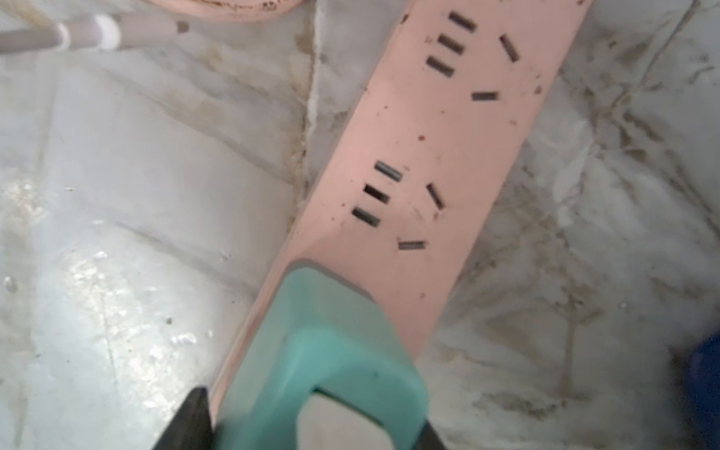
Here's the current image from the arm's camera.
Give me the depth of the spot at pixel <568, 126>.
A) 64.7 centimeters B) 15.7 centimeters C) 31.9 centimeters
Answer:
B) 15.7 centimeters
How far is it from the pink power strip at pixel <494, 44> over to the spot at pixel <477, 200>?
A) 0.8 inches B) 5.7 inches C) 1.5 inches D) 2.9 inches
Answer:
C) 1.5 inches
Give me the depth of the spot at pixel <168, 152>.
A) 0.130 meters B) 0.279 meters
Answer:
A) 0.130 meters
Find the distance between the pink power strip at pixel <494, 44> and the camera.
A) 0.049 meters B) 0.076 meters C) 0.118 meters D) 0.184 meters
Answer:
C) 0.118 meters
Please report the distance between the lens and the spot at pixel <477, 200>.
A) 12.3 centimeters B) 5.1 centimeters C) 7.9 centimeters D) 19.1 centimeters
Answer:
A) 12.3 centimeters
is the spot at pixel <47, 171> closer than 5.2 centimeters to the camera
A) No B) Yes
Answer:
A) No
